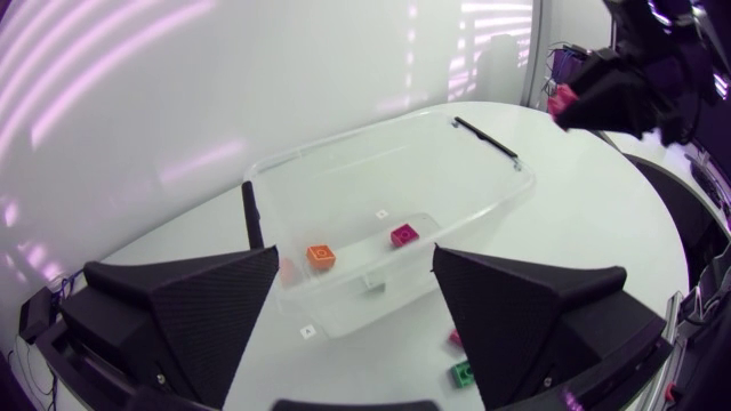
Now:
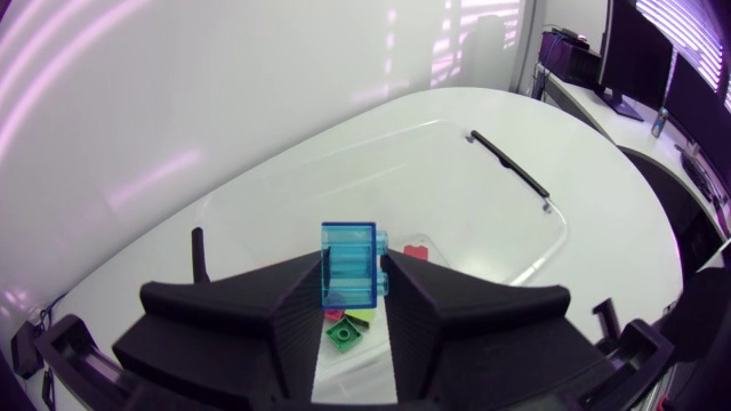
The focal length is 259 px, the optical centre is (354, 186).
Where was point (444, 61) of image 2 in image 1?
[460, 77]
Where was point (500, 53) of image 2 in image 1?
[514, 71]
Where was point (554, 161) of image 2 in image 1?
[556, 164]
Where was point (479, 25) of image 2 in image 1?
[492, 44]
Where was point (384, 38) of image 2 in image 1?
[405, 55]
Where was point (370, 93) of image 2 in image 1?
[392, 103]
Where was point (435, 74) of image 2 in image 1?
[452, 90]
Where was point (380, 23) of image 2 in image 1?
[402, 42]
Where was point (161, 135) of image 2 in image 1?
[211, 124]
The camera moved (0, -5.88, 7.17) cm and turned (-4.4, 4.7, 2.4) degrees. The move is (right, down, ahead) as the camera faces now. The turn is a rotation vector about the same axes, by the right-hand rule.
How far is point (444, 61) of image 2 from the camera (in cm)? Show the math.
In image 1: (460, 77)
Lens distortion: too large to triangulate
Estimated depth: about 75.7 cm
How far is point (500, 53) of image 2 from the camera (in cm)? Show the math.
In image 1: (514, 71)
Lens distortion: too large to triangulate
Estimated depth: about 100.4 cm
